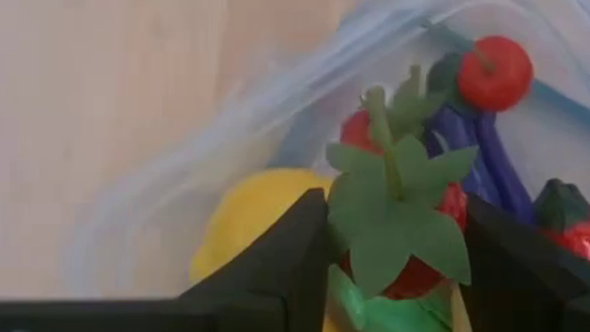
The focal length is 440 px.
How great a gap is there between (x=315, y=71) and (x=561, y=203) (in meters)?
0.116

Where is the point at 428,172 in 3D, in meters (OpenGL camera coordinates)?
(0.029, -0.001, -0.093)

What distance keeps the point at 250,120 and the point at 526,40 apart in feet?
0.440

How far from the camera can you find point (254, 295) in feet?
0.193

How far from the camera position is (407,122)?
0.151m

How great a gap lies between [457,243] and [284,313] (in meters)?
0.042

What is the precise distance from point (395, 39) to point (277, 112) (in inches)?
2.54

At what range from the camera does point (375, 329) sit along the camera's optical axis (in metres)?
0.157

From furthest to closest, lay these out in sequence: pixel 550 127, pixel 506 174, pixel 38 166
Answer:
pixel 38 166
pixel 550 127
pixel 506 174

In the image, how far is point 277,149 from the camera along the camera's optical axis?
20.0 centimetres

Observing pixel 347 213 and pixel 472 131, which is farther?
pixel 472 131

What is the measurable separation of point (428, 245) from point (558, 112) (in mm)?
140

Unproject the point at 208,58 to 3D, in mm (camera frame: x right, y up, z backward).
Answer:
(-40, 51, -210)

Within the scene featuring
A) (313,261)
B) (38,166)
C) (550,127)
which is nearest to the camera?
(313,261)

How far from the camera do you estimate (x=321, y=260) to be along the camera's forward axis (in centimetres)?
8.8

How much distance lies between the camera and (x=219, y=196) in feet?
0.683

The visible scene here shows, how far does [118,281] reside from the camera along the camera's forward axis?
0.214 meters

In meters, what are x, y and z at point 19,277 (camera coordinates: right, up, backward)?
(-0.128, -0.052, -0.220)

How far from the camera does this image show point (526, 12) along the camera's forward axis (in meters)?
0.191

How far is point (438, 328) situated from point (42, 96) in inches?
8.11

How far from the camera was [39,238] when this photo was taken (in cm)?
21.9

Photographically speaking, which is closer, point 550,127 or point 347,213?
point 347,213
